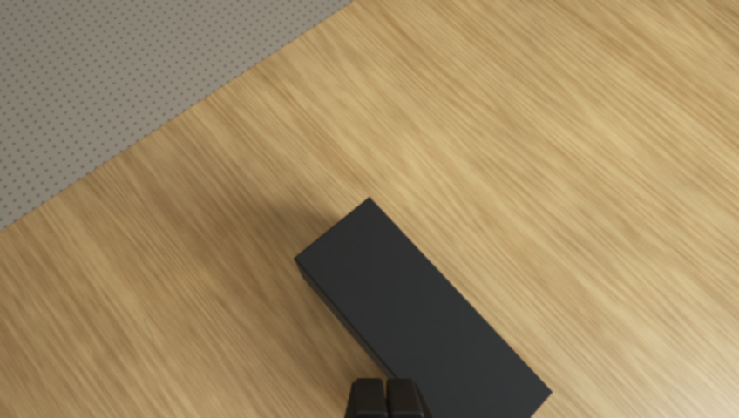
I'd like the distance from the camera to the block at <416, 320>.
161 mm.
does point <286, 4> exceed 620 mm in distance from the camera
Yes.
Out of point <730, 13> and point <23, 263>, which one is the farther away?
Point <730, 13>.
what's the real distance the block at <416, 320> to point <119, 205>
156 mm.
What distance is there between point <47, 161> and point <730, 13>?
1260 mm.
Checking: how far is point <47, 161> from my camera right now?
1041 mm.
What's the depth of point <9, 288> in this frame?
198 mm.
